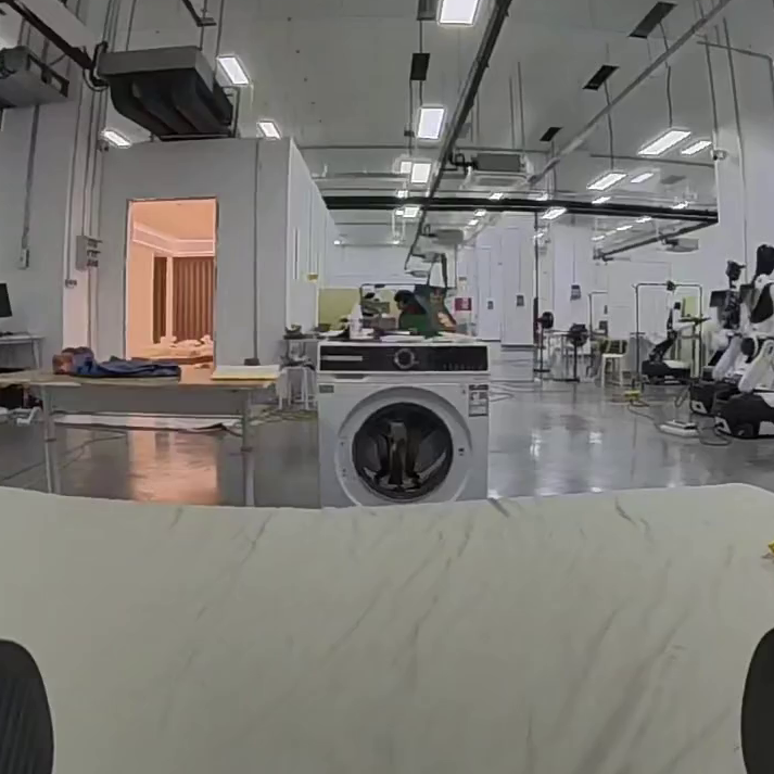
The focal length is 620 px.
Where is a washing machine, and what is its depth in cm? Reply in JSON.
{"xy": [400, 403], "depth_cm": 212.7}
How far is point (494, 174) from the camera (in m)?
8.39
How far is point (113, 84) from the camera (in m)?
5.43
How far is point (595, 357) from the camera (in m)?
8.20
